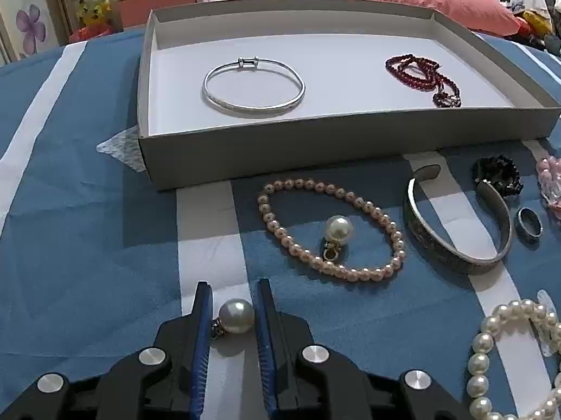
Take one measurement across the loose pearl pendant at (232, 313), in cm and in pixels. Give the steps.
Actual span ≈ 1.3 cm
Opposite edges: (231, 299), (235, 334)
Span in pixels = sqrt((235 - 231)^2 + (334 - 299)^2) = 35 px
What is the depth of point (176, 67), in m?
0.247
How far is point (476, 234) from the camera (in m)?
0.138
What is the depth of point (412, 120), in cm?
15.1
